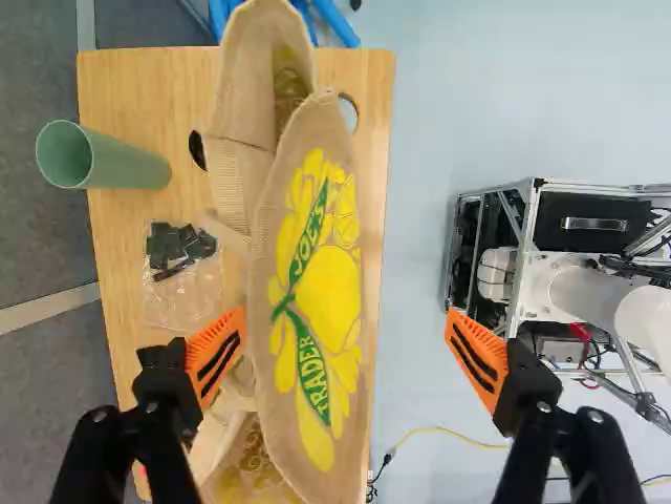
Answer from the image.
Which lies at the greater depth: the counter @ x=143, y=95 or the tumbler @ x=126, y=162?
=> counter
